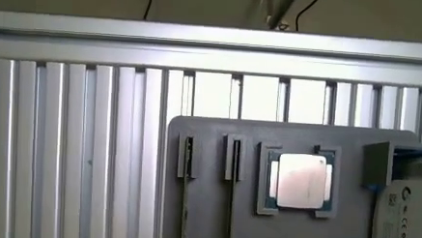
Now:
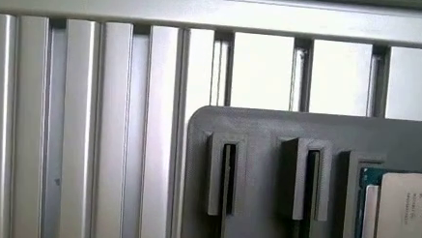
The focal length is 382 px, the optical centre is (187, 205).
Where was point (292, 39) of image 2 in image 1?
[230, 75]
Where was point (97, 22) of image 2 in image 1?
[114, 67]
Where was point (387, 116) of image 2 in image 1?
[289, 120]
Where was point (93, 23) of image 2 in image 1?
[111, 67]
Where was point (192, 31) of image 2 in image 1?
[170, 71]
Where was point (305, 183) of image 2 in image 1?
[232, 159]
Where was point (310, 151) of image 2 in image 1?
[235, 141]
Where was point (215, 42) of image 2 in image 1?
[185, 76]
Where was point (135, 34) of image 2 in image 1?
[136, 73]
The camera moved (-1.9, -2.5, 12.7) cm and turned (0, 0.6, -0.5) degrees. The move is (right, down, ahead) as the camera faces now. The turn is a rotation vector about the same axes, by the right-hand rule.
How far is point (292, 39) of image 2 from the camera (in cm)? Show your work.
In image 1: (230, 75)
Lens distortion: small
Corrected for the turn = (230, 75) rotated by (0, -0.6, 0.5) degrees = (227, 76)
Disparity in x = 227 − 292 = -65 px
Pixels from centre = 227 − 187 = 40 px
Depth = (focal length × move right − pixels from centre × move ahead) / disparity = (382 × (-1.9) − 40 × 12.7) / (-65) = (-725.8 − 508) / (-65) = -1233.8 / (-65) = 19.0 cm
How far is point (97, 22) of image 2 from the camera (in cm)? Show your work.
In image 1: (114, 67)
Lens distortion: small
Corrected for the turn = (114, 67) rotated by (0, -0.6, 0.5) degrees = (111, 66)
Disparity in y = 66 − 22 = 44 px
Pixels from centre = 66 − 205 = -139 px
Depth = (focal length × move down − pixels from centre × move ahead) / disparity = (382 × (-2.5) − (-139) × 12.7) / 44 = (-955 − (-1765.3)) / 44 = 810.3 / 44 = 18.4 cm
